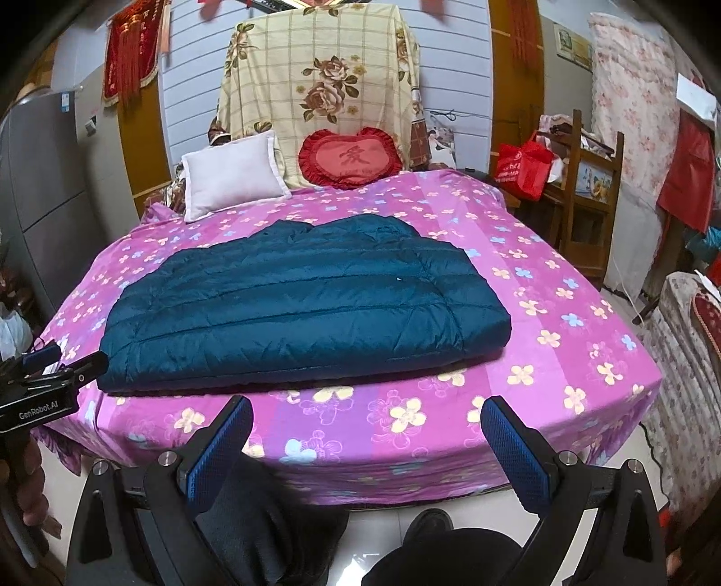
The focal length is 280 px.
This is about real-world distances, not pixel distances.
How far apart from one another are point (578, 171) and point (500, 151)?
1.603 ft

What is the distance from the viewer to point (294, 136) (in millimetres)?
1042

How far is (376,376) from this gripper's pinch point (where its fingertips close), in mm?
191

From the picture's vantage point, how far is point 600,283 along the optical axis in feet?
3.52

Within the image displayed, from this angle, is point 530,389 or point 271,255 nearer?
point 530,389

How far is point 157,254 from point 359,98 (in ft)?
3.46

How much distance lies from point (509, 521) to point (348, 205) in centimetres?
101.6

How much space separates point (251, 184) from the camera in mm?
916

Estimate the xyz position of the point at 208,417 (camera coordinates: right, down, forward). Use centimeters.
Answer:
(-17.9, 11.3, 27.2)

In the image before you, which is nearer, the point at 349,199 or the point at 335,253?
the point at 335,253

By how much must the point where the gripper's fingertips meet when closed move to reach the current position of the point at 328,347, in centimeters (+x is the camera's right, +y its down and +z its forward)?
(-3.6, -0.8, 14.5)

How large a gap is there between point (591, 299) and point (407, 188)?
762 mm

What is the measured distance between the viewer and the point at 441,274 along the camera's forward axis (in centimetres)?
34.8

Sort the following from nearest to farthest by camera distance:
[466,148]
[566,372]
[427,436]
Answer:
[427,436] < [566,372] < [466,148]

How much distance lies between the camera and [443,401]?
28.8 centimetres

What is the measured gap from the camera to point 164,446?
0.799ft

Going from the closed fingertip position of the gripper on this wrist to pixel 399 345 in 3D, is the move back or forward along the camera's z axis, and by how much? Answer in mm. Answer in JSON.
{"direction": "forward", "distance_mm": 150}

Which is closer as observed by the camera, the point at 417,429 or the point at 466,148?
the point at 417,429

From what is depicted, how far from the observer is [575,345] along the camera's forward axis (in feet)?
1.07

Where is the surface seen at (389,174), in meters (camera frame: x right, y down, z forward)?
(0.118, -0.647, 1.119)

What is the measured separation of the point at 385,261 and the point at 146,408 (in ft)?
1.26

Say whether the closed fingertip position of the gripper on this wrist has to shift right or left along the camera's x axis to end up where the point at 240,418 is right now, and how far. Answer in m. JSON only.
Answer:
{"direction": "left", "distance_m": 0.047}

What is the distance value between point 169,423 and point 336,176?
3.684ft

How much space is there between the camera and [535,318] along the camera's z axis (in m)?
0.37

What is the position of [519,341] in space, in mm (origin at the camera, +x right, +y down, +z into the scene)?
(216, 30, 340)

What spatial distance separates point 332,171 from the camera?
3.571 feet

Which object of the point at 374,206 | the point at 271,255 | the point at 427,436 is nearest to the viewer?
the point at 427,436
